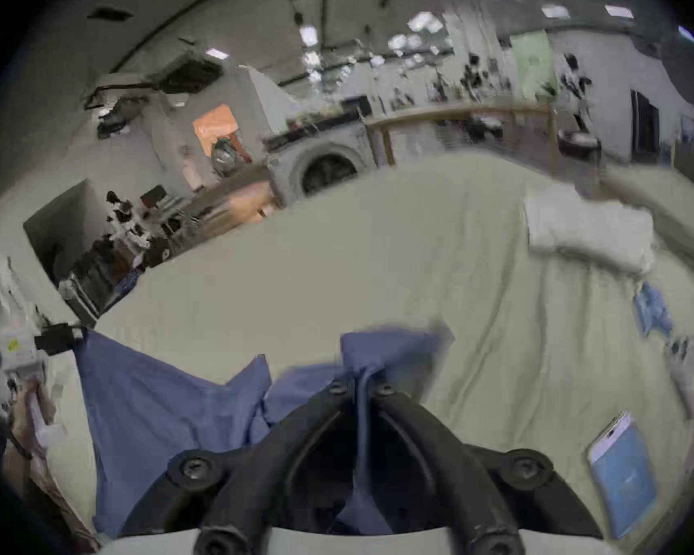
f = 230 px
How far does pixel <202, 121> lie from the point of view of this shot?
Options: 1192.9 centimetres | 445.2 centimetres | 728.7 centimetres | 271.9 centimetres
445.2 centimetres
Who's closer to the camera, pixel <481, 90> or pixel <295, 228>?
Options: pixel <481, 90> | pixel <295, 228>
pixel <295, 228>
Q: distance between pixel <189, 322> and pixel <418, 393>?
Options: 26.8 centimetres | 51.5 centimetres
51.5 centimetres
